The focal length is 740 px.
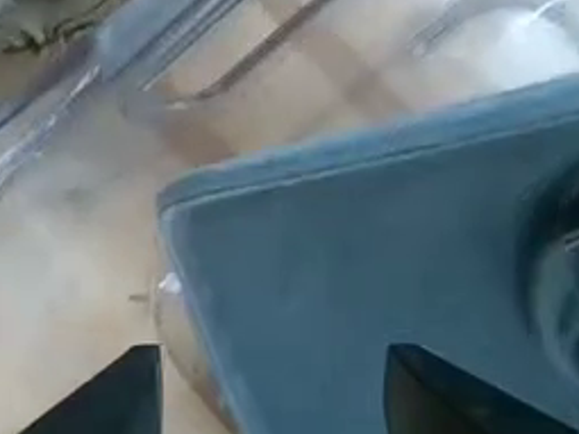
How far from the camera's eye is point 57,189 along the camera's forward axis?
20.1 cm

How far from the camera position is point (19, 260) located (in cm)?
19.9

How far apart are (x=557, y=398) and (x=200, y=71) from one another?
123 mm

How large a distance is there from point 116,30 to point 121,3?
1.0 centimetres

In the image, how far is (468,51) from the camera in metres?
0.208

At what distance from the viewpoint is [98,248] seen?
20.0cm

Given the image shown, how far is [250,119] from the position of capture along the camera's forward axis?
0.204 meters

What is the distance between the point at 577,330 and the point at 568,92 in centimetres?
9.4

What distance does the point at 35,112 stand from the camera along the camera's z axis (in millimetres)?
201

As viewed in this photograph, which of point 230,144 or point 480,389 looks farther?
point 230,144

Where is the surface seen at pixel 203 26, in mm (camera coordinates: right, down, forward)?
(-25, -53, 205)

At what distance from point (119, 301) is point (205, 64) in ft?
0.229

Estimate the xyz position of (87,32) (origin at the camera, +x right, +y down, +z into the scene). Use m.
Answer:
(-0.056, -0.051, 0.201)

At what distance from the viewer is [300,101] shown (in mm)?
205

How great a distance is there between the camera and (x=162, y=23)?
8.06 inches

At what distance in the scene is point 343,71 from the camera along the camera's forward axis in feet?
0.677

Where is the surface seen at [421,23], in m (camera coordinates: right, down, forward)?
(0.035, -0.053, 0.208)

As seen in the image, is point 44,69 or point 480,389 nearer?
point 480,389

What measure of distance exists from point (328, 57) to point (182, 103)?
0.138 feet

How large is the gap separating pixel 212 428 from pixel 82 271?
2.21 inches
